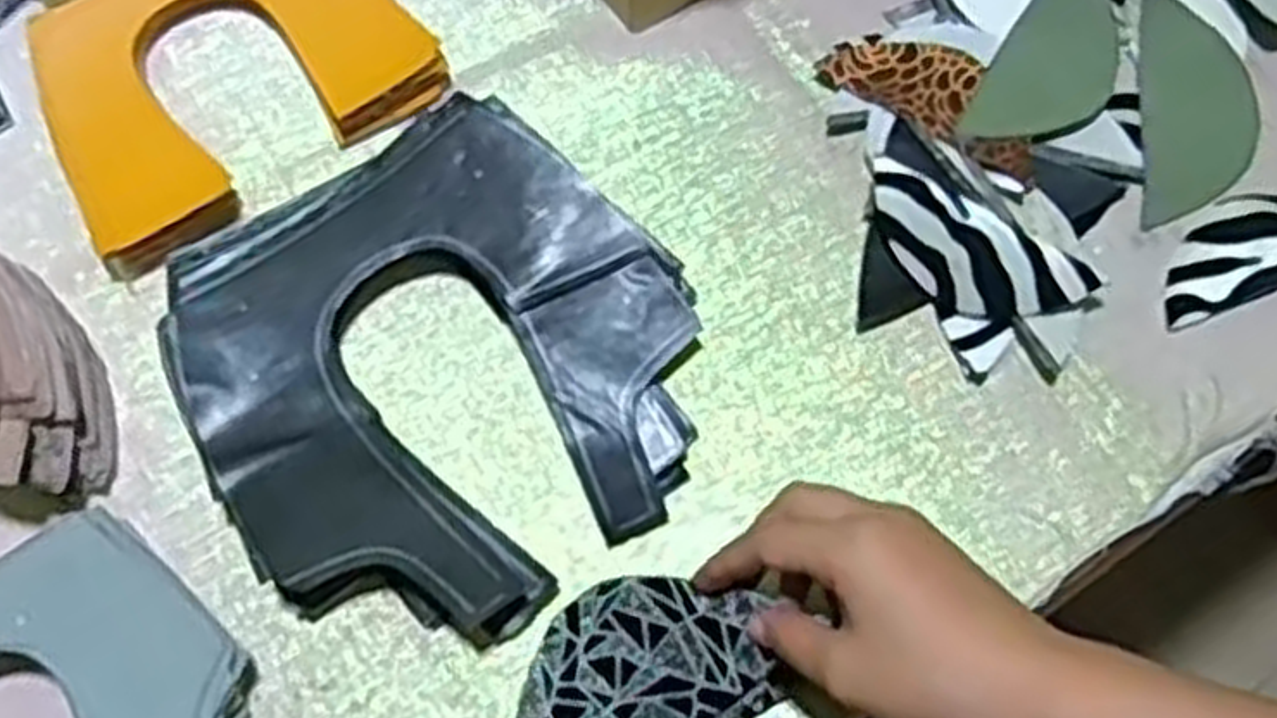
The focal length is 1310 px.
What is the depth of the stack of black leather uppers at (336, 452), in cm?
52.2
